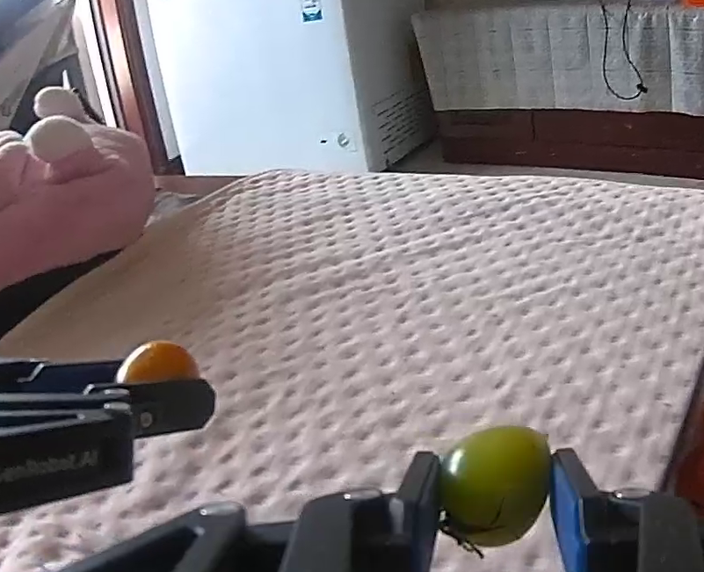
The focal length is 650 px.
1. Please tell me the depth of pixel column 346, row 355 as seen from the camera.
41.4 centimetres
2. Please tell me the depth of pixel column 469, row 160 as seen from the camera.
206.1 centimetres
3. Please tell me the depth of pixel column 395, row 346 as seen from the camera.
41.1 centimetres
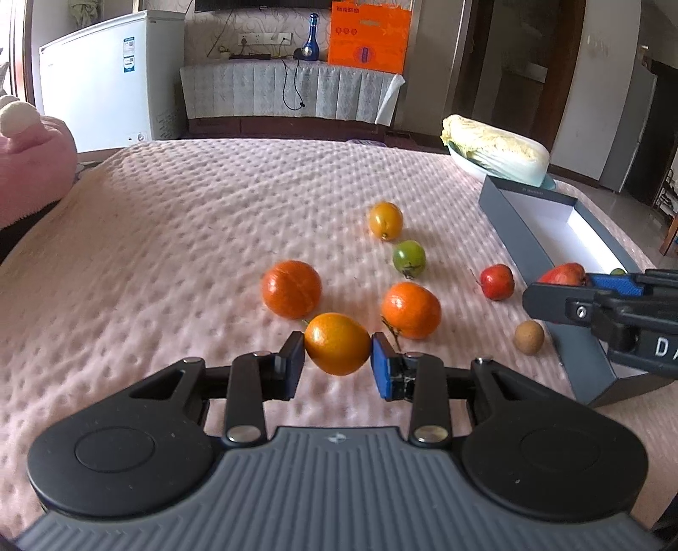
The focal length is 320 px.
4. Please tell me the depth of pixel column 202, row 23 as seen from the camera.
146.7 centimetres
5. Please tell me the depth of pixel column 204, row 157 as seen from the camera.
41.0 centimetres
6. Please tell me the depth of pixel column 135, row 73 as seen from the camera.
113.3 centimetres
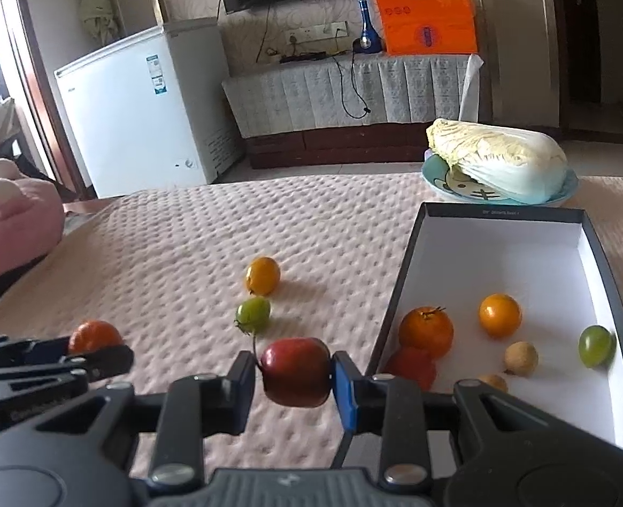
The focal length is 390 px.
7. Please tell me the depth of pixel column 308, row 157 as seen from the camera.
194.3 centimetres
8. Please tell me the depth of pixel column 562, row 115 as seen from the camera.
176.5 centimetres
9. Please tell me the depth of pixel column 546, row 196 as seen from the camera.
39.2 centimetres
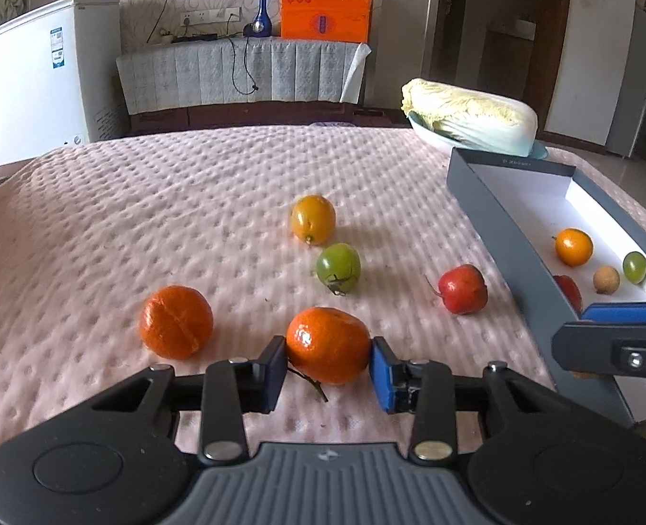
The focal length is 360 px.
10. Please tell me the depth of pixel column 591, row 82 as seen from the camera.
189.9 centimetres
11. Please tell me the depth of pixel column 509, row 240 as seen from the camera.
22.6 centimetres
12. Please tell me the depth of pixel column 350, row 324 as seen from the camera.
14.5 centimetres
